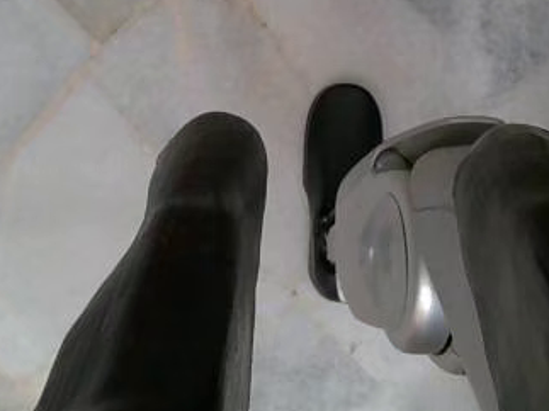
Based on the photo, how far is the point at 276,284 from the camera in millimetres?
649

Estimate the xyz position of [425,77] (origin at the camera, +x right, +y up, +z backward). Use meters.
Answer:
(0.137, 0.116, -0.608)

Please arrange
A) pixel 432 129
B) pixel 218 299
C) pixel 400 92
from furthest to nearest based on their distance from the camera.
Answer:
pixel 400 92 > pixel 432 129 > pixel 218 299

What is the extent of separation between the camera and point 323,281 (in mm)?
628

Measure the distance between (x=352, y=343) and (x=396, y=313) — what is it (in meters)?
0.357

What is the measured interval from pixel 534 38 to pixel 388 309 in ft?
1.271

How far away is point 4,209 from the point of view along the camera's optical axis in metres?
0.644

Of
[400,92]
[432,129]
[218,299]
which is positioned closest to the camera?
[218,299]

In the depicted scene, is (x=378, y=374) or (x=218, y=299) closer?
(x=218, y=299)

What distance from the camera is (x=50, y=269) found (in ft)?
2.149

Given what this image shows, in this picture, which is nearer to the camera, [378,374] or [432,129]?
[432,129]

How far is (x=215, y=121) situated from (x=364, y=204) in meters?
0.257

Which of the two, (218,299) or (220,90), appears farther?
(220,90)

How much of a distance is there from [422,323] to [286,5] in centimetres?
38.0

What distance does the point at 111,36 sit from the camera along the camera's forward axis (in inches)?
23.87

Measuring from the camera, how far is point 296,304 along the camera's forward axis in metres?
0.651

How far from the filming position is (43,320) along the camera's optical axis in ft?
2.186

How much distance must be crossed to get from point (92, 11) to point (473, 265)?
0.569 meters

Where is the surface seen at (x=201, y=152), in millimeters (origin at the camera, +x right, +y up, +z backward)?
(-10, 7, -91)

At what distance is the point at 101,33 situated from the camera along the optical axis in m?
0.606

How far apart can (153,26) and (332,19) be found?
0.159m

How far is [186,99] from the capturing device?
617mm

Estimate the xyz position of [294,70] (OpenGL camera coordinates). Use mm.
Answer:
(19, 122, -610)
